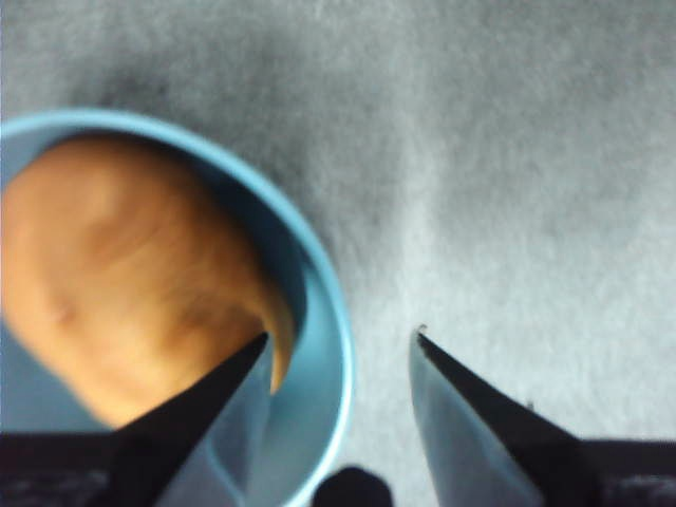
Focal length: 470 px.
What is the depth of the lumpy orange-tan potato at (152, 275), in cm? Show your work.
Real size: about 5.9 cm
Opposite edges: (48, 368), (224, 212)
Size in pixels = sqrt((224 - 48)^2 + (368 - 212)^2) = 235 px
Distance from the camera = focal length * real size / size in pixels = 470 * 5.9 / 235 = 11.8 cm
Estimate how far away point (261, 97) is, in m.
0.161
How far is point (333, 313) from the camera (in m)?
0.134
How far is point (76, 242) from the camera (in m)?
0.112
